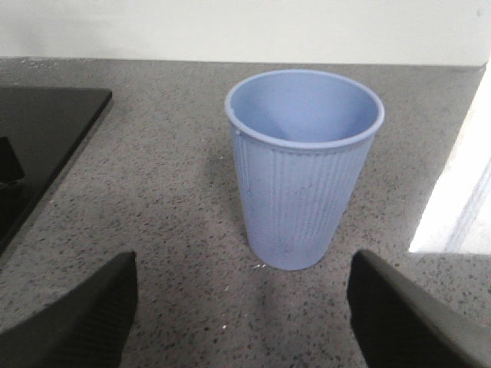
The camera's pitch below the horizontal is 41 deg.
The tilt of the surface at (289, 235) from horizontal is 82 deg.
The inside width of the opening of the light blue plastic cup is 76 millimeters.
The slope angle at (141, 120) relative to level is 0 deg.
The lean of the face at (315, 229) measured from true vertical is 7 deg.
